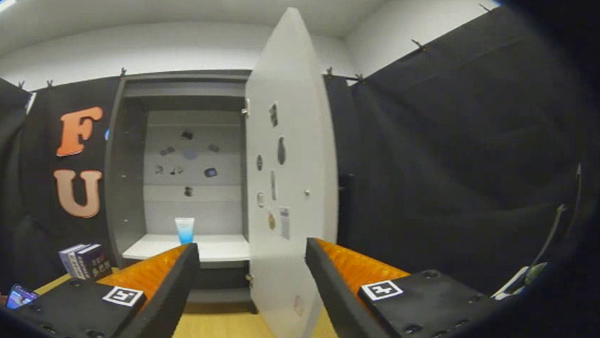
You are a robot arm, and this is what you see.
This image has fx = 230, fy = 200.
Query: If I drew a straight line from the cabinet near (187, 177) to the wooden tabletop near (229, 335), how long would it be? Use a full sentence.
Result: The cabinet near (187, 177) and the wooden tabletop near (229, 335) sit about 69.7 centimetres from each other.
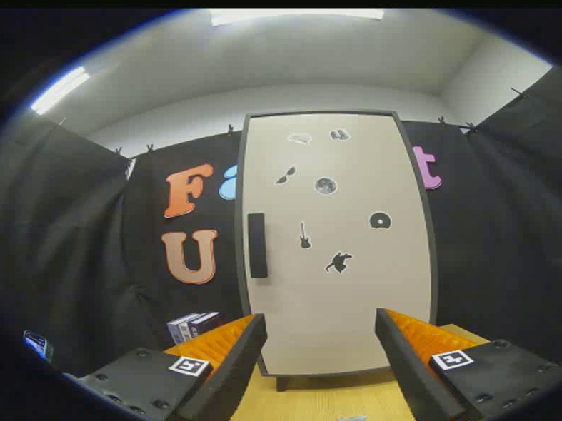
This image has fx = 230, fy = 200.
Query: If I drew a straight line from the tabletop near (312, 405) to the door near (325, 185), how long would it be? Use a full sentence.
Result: The tabletop near (312, 405) and the door near (325, 185) sit about 60.3 centimetres from each other.
